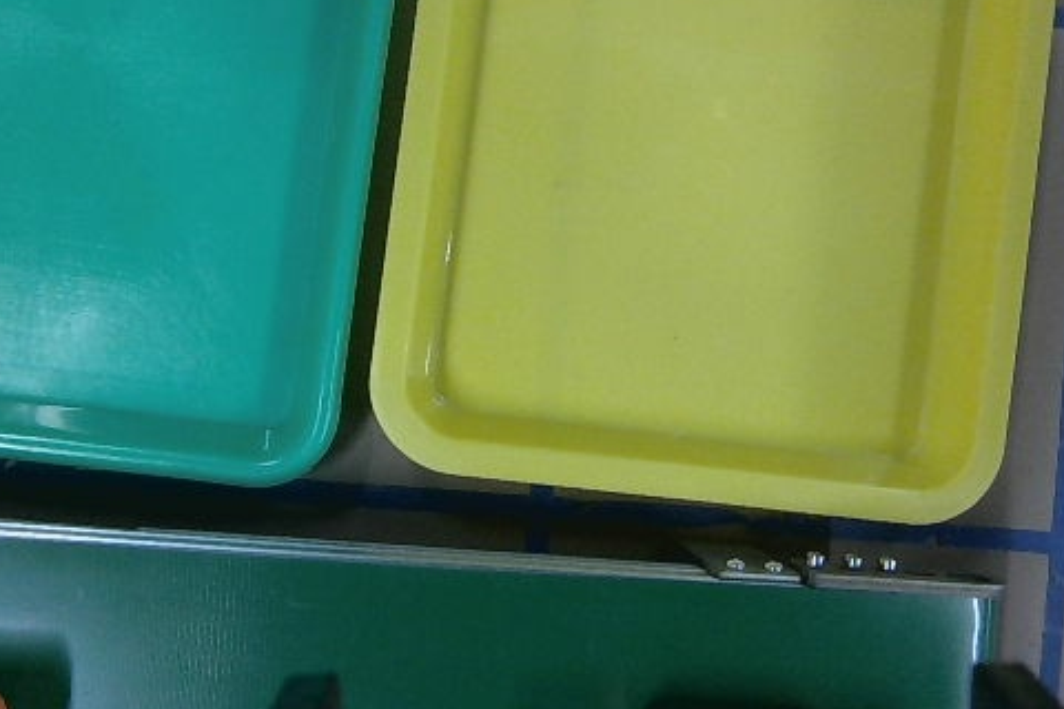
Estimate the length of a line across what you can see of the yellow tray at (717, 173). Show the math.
Physical size ≈ 26.0 cm
Edges: (411, 91), (1034, 162)
Size in pixels = √((1034 − 411)² + (162 − 91)²) = 627 px
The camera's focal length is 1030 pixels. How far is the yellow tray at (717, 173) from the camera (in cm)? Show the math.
Depth = focal length × physical size / size in pixels = 1030 × 26.0 / 627 = 42.7 cm
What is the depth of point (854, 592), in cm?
38.4
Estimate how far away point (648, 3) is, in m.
0.443
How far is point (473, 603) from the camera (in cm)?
36.8
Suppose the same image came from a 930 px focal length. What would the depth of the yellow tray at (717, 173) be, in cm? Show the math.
Depth = focal length × physical size / size in pixels = 930 × 26.0 / 627 = 38.6 cm
